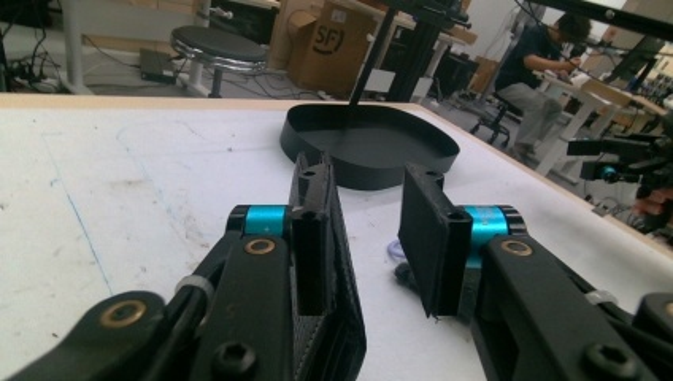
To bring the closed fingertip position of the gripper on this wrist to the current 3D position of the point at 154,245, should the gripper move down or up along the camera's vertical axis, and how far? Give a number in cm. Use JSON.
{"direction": "down", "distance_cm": 2.9}

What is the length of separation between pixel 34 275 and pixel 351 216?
0.754 feet

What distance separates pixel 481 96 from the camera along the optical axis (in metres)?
4.447

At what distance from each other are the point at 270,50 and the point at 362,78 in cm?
263.3

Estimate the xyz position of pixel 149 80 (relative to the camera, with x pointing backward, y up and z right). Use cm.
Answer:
(-193.0, 62.3, -105.3)

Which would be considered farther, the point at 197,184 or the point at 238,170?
the point at 238,170

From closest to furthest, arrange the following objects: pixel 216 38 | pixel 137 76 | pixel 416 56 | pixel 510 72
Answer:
pixel 216 38 < pixel 416 56 < pixel 137 76 < pixel 510 72

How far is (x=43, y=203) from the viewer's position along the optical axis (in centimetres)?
22.4

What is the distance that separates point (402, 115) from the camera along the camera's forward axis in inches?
22.82

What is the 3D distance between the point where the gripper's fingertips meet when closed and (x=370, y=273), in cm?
17.0

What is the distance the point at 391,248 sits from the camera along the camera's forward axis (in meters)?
0.307

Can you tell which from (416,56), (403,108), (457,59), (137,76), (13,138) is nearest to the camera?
(13,138)

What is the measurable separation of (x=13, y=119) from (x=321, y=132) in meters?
0.314

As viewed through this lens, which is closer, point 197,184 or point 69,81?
point 197,184

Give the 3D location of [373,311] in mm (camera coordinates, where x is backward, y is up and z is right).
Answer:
(-241, -85, 26)

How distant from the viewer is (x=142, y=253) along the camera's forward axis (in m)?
0.217

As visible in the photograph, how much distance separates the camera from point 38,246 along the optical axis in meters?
0.198

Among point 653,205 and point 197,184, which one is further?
point 653,205

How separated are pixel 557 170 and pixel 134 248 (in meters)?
3.428

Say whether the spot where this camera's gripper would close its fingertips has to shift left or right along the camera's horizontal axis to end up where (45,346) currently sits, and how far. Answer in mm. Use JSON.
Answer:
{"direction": "left", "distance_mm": 144}

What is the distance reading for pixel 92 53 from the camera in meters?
1.969

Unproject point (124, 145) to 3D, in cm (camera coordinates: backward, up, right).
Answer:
(-30.4, 4.0, -18.8)

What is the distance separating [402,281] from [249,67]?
105.7 cm

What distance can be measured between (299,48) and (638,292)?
9.085 feet

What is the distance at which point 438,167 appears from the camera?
46.9 cm

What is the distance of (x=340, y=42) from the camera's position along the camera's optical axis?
105.34 inches

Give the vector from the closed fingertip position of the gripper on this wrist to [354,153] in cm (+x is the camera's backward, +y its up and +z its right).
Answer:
(-33.9, 5.7, 1.4)
